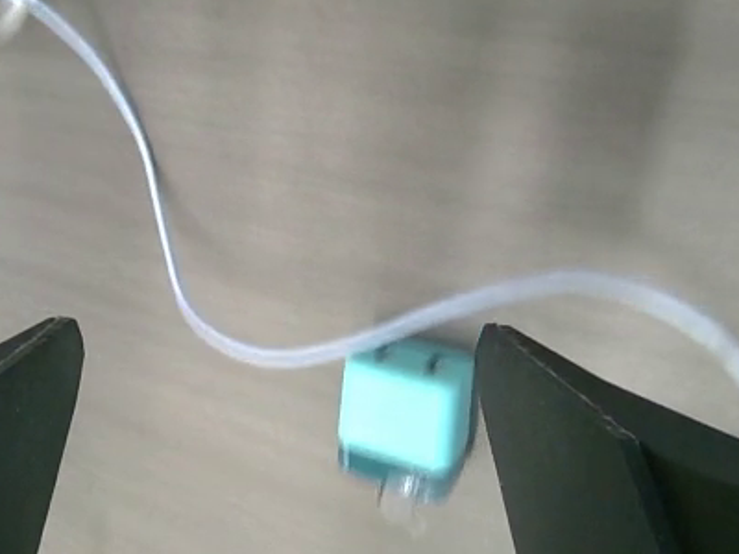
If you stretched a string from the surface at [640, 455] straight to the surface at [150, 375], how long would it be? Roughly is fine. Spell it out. Two hundred seventy millimetres.
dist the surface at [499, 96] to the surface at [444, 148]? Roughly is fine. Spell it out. Twenty-four millimetres.
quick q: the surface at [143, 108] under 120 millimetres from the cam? No.
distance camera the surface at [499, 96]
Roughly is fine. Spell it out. Two hundred twenty millimetres.
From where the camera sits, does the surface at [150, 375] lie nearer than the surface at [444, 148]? No.
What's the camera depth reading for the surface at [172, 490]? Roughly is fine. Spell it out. Three hundred forty millimetres.
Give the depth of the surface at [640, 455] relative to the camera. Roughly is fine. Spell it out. Eighty-five millimetres.
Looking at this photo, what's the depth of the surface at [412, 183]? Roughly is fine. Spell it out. Two hundred forty millimetres.
